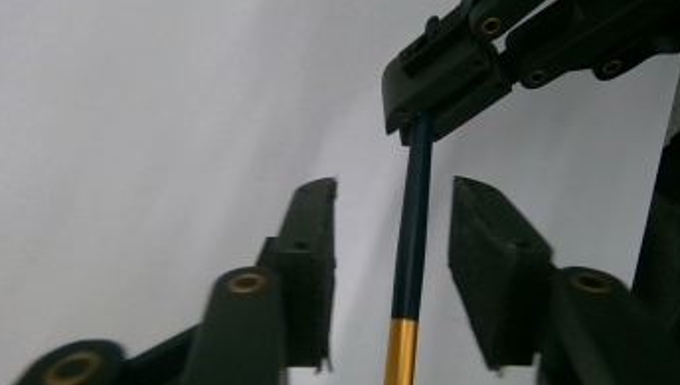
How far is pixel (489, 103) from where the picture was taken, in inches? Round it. About 5 in from the camera.
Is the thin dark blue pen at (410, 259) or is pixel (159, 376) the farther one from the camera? The more distant is the thin dark blue pen at (410, 259).
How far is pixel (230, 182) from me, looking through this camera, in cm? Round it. 20 cm, roughly.
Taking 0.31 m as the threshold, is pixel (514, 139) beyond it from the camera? nope
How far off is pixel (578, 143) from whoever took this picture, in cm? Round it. 21 cm, roughly.
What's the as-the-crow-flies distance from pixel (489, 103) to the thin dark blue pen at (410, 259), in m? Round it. 0.06 m or so.
